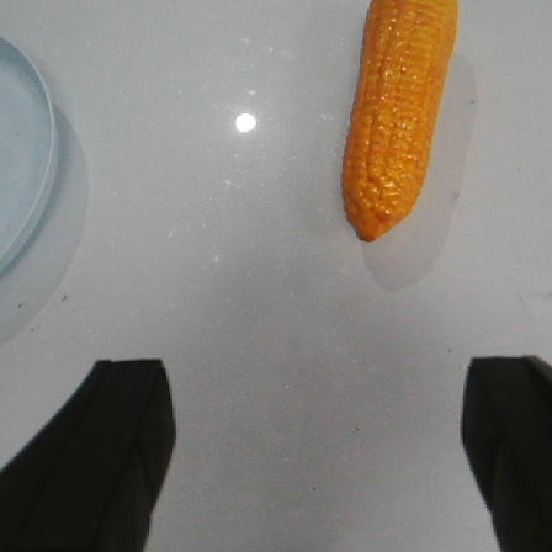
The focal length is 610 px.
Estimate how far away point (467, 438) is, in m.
0.108
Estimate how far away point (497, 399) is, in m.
0.096
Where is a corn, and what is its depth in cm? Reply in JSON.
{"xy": [412, 15], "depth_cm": 28.1}
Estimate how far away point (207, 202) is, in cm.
31.2
